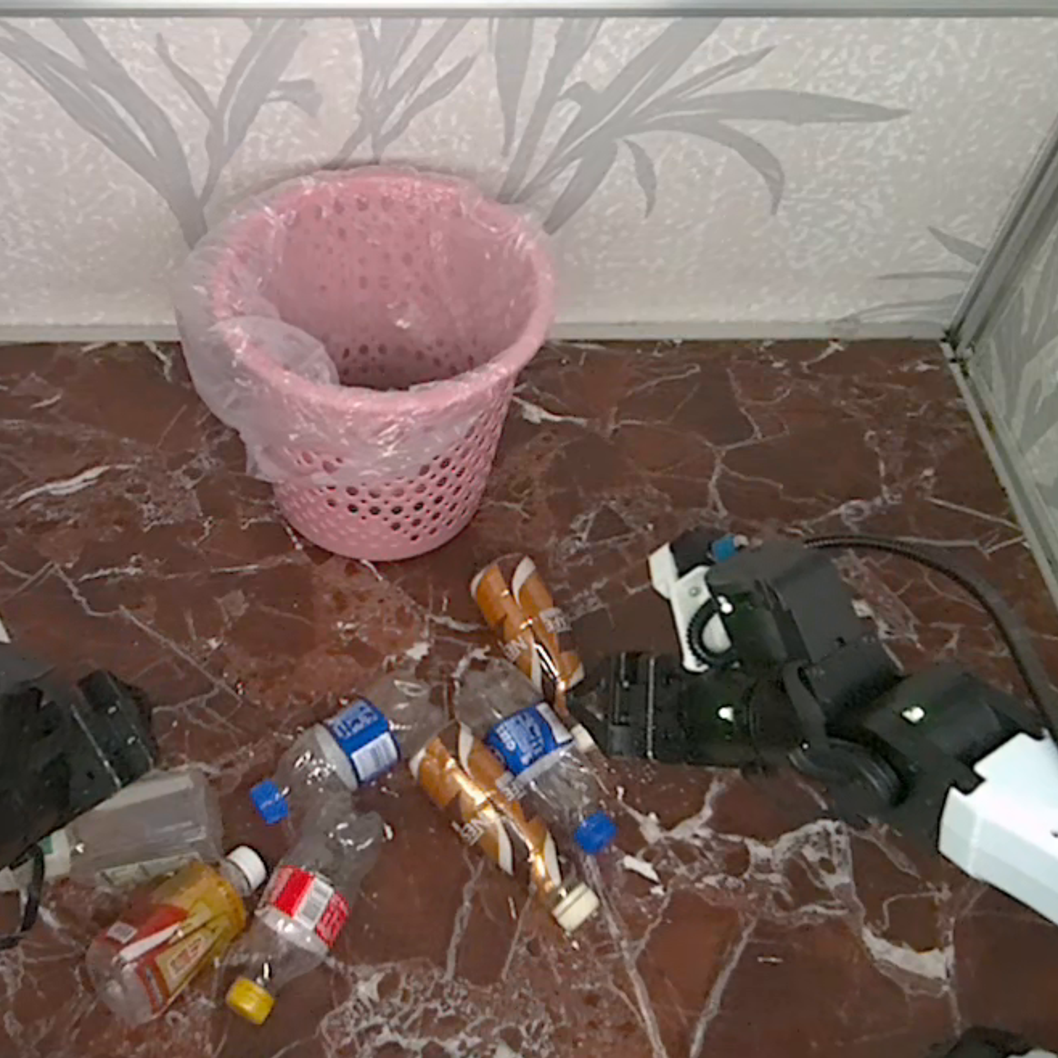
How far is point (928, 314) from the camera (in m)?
1.281
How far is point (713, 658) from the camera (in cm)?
71.7
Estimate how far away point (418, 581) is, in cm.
105.0
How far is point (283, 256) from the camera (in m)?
0.996
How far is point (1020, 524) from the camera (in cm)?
111.5
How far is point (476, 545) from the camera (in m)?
1.074
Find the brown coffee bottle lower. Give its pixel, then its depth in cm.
(451, 766), 87.3 cm
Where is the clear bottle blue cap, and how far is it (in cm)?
(357, 745), 89.1 cm
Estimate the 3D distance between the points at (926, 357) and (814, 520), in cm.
26.8
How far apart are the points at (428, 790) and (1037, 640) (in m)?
0.558
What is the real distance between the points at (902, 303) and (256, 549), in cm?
75.2
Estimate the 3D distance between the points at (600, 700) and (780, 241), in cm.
64.0
